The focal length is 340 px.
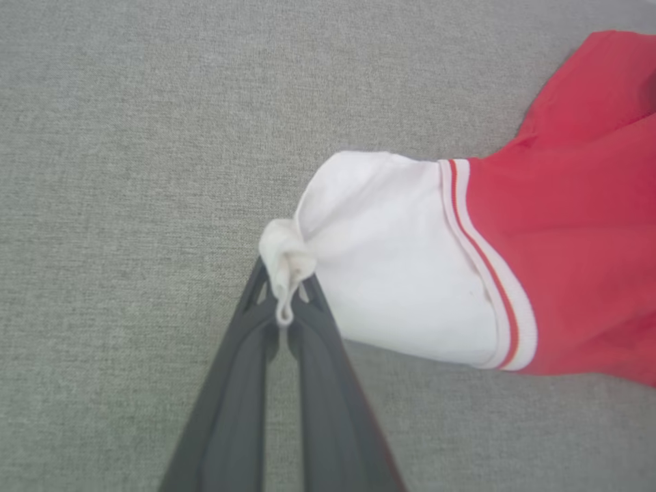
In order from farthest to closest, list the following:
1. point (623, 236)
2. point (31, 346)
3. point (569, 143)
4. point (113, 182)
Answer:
1. point (569, 143)
2. point (623, 236)
3. point (113, 182)
4. point (31, 346)

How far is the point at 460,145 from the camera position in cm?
20.1

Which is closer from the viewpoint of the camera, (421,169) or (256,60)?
(421,169)

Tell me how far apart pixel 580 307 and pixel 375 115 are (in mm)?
141

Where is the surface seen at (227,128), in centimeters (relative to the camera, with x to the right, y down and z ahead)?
(-5.4, -6.4, 17.4)

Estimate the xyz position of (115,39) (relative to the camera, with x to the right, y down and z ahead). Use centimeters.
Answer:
(-12.8, -12.6, 18.2)

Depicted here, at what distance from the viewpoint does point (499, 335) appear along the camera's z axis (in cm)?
14.2

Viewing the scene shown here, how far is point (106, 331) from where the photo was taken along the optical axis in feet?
0.440

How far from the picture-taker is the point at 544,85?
0.778ft

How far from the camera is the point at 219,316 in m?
0.145

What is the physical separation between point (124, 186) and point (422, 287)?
147 millimetres

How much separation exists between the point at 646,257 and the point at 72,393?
269 mm

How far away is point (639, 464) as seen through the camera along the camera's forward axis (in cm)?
17.5

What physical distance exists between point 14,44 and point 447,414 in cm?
31.1

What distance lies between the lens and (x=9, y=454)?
0.381 feet

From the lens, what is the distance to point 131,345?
135 millimetres

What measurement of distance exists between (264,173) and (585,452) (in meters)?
0.210

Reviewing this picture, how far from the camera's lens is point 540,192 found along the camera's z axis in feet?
0.620

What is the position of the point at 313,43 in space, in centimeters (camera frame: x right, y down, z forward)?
(-1.0, -13.1, 21.0)

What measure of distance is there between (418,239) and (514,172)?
82 millimetres

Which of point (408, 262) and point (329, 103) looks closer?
point (408, 262)

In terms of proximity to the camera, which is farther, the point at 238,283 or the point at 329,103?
the point at 329,103

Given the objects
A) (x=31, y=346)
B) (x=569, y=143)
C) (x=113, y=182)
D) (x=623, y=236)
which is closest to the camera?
(x=31, y=346)
